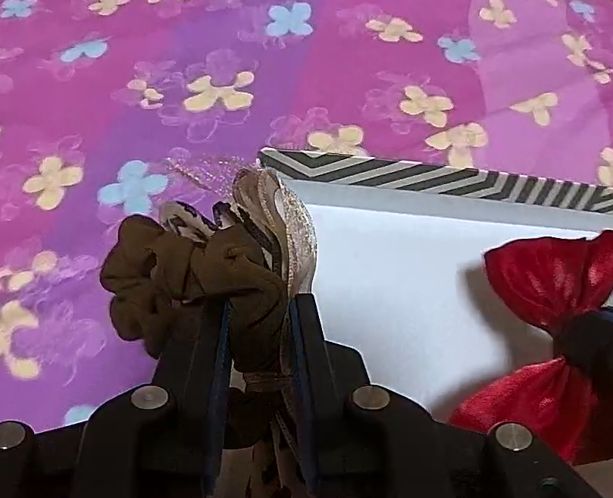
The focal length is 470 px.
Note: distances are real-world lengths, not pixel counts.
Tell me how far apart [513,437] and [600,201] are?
200mm

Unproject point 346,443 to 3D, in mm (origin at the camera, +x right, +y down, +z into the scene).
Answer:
(7, 34, 76)

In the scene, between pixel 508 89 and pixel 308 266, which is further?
pixel 508 89

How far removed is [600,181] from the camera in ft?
0.868

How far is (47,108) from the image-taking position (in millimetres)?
271

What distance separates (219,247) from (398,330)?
11.4 centimetres

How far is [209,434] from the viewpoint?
0.248 feet

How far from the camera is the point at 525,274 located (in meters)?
0.174

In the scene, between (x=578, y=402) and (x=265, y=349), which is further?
(x=578, y=402)

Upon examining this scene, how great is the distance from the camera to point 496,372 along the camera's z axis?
0.639ft

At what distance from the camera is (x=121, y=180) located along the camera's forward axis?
24.3cm

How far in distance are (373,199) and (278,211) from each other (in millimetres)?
118

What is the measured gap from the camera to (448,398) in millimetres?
188

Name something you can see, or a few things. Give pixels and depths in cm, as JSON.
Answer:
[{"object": "bed", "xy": [186, 43], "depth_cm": 31.7}]

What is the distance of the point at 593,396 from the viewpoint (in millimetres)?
139

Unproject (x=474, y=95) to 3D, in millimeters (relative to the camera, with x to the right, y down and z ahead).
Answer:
(121, -104, 302)

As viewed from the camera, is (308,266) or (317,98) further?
(317,98)

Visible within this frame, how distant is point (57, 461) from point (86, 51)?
327 mm
